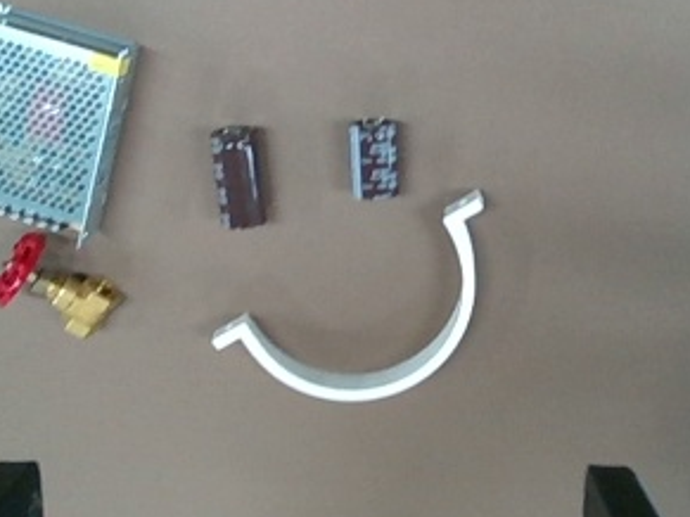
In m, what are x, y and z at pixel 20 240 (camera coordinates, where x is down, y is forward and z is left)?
(-0.013, 0.607, 0.212)

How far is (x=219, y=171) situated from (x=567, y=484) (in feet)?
1.064

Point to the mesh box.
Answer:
[32, 117]

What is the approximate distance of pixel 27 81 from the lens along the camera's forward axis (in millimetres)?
555

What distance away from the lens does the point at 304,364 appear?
0.639 metres

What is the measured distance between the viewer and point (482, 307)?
615 mm

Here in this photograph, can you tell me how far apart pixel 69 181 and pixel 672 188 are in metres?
0.379

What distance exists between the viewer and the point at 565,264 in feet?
1.972

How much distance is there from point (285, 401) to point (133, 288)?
0.130 meters

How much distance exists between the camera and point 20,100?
1.836 feet

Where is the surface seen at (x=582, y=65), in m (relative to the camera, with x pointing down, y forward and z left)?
(-0.120, 0.559, -0.147)

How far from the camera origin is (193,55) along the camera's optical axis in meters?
0.577

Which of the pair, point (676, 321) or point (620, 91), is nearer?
point (620, 91)

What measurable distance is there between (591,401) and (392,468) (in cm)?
14.5

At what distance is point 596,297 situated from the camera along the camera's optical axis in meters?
0.607

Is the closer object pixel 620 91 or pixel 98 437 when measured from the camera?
pixel 620 91

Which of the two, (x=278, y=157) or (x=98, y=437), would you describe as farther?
(x=98, y=437)

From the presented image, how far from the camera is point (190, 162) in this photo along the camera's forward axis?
0.600 metres
